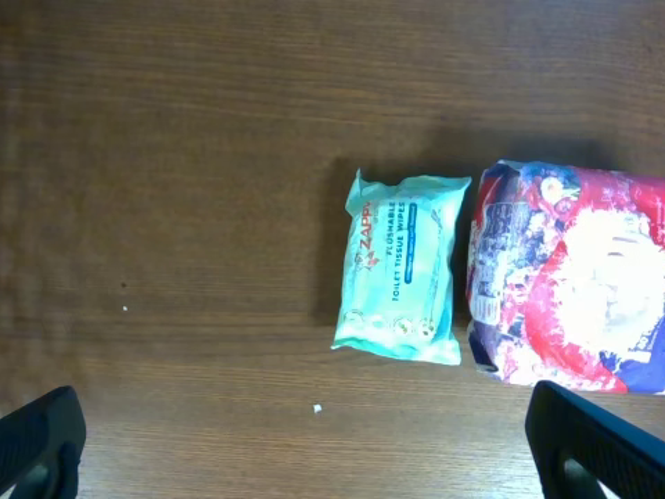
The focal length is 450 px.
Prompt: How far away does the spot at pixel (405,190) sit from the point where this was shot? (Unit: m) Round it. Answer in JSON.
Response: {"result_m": 0.29}

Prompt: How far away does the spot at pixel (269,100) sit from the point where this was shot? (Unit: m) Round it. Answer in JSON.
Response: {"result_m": 0.31}

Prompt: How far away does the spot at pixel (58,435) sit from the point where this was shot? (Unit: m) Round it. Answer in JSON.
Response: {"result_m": 0.08}

